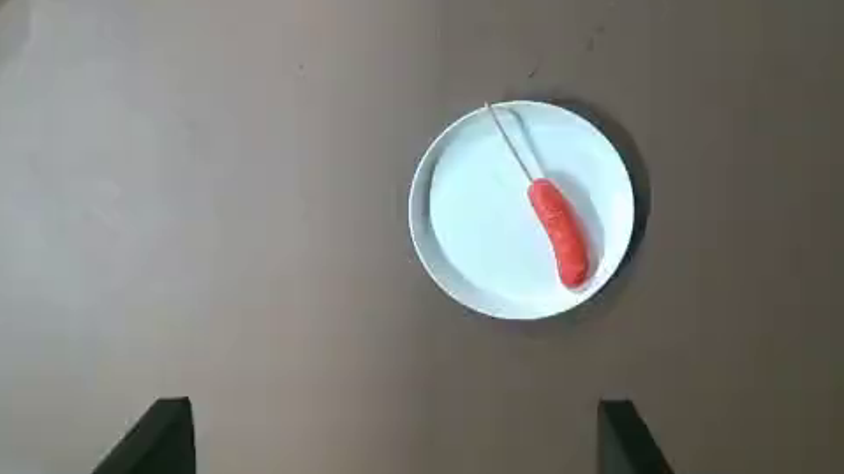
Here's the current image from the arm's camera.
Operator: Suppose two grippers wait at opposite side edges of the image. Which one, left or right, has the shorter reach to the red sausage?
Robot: right
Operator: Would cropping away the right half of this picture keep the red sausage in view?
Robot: no
